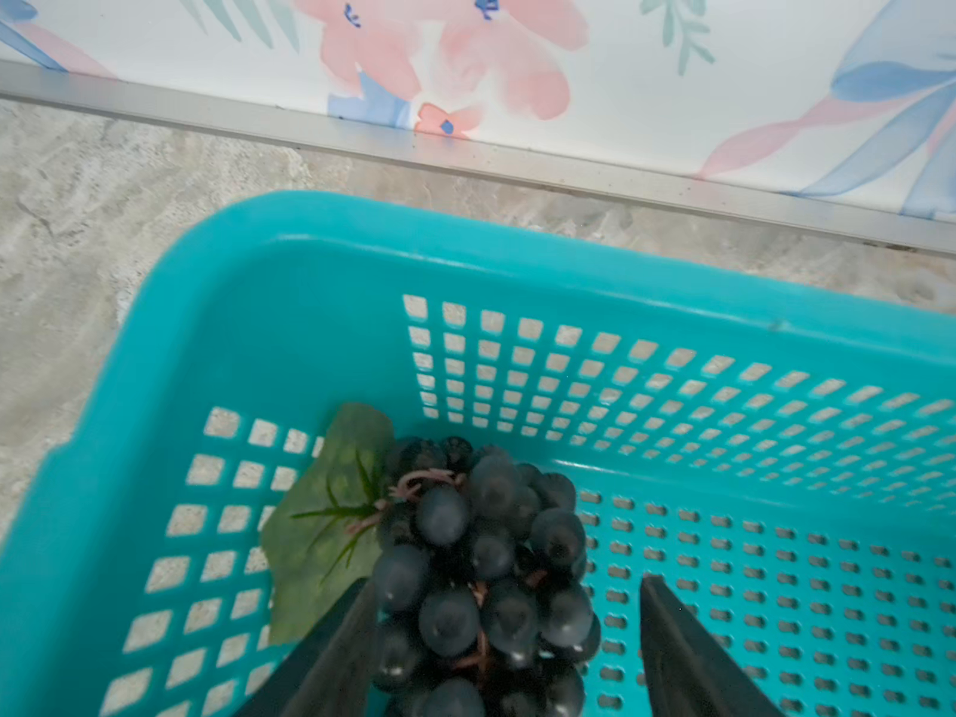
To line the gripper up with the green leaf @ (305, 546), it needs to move 6.6 cm to the left.
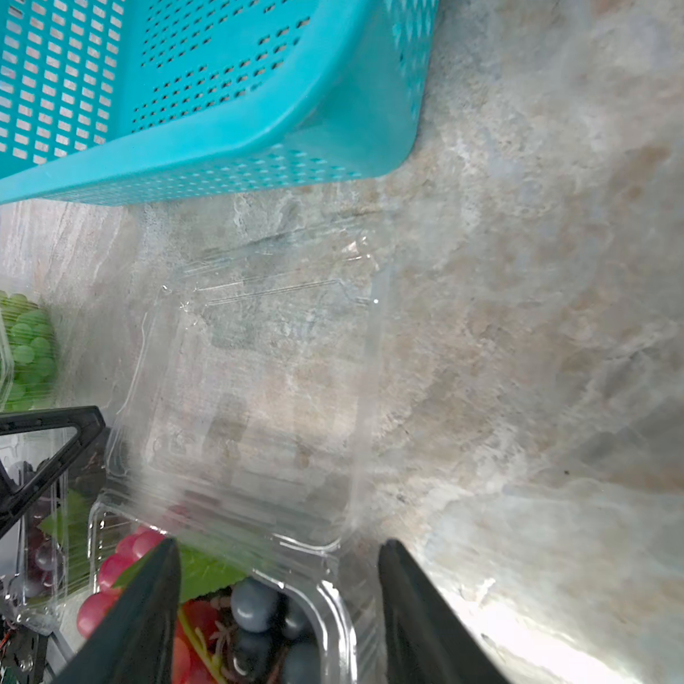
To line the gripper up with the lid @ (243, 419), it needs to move 3.3 cm to the left.
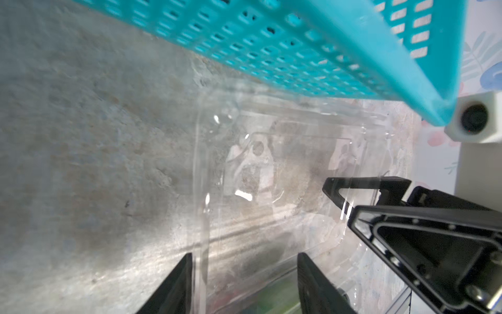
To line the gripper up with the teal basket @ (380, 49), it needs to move 3.6 cm to the right.
